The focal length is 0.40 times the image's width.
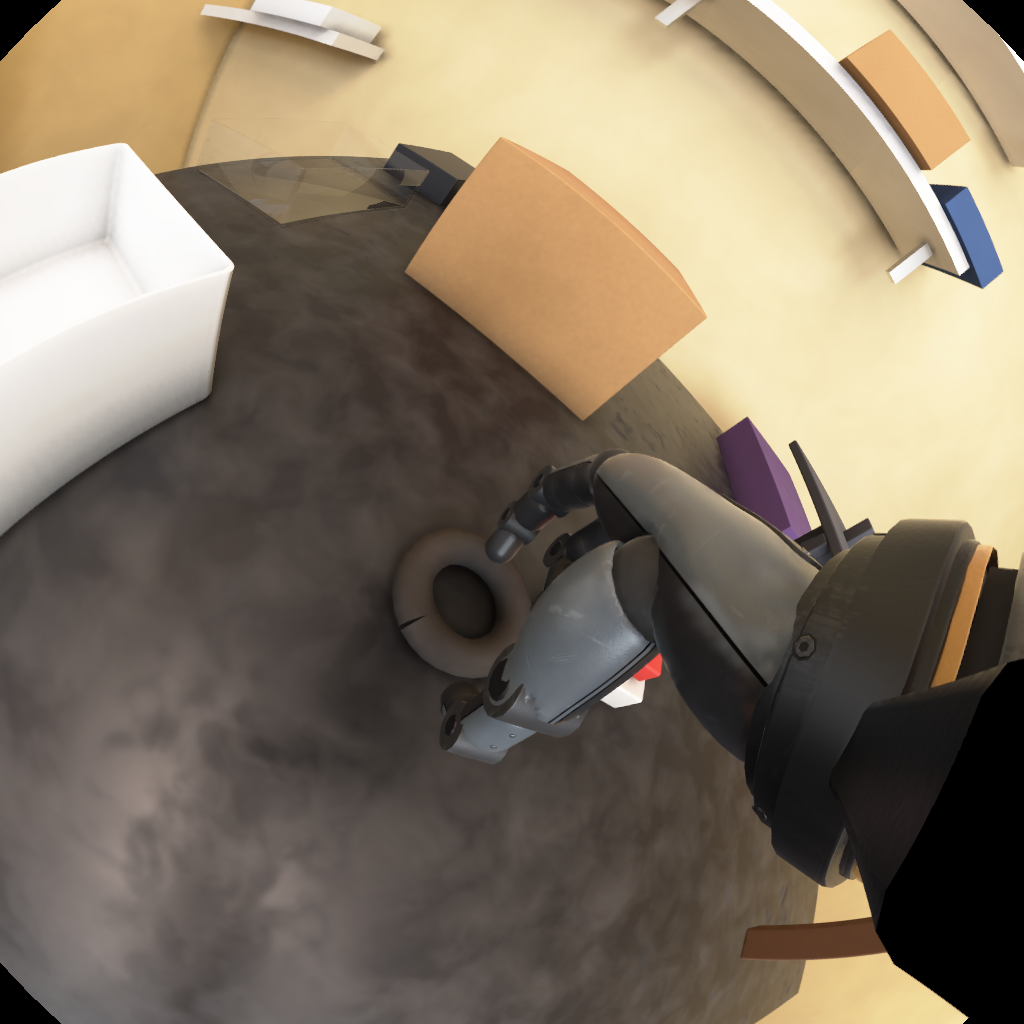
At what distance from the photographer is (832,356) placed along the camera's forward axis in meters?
0.82

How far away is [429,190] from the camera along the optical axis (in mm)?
539

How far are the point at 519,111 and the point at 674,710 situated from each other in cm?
120.8

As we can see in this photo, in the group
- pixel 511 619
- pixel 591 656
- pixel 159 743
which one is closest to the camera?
pixel 591 656

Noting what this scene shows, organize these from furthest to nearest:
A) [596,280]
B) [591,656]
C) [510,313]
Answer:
[510,313] → [596,280] → [591,656]

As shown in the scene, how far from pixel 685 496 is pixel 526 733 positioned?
3.08 inches

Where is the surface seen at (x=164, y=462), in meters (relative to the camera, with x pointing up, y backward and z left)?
(0.026, -0.160, 0.182)

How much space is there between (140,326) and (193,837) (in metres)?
0.21

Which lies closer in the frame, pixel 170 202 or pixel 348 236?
pixel 170 202

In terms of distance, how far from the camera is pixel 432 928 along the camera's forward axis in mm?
126

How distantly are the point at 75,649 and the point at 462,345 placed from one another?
382 millimetres

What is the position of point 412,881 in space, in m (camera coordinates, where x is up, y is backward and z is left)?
(-0.178, -0.137, 0.048)

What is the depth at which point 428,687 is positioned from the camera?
0.659 feet

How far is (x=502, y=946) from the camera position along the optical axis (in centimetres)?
13.4

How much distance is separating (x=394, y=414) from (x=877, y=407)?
4.297 ft

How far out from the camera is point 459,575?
0.818ft

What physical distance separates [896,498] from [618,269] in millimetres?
1401

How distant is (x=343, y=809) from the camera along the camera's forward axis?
0.14 m

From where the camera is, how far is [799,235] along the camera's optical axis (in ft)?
2.18

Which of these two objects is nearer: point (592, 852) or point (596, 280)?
point (592, 852)

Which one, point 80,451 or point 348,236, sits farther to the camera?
point 348,236

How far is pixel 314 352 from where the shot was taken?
0.847 feet

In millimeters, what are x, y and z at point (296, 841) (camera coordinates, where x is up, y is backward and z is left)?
(-143, -121, 94)
